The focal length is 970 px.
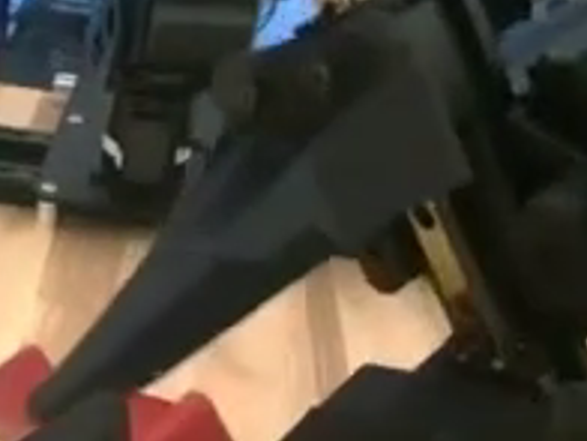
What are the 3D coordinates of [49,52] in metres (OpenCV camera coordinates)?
(-0.625, -0.427, 2.475)

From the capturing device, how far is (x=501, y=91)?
166 millimetres

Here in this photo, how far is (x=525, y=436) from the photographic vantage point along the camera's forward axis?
166mm

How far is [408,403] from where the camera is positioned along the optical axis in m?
0.179

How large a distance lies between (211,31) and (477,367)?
390 millimetres

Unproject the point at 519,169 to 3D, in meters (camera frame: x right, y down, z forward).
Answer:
(0.039, -0.009, 0.170)

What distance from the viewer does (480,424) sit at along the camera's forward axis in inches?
6.62

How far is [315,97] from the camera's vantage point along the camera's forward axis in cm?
16.0

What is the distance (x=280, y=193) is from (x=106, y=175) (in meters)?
0.474

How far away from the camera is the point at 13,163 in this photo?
2.054ft

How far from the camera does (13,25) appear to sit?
8.663 feet

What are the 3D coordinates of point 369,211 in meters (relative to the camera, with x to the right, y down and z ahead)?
(0.012, -0.001, 0.152)

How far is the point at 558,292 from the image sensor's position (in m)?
0.173

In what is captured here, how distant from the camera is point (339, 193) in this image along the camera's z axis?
15.1cm
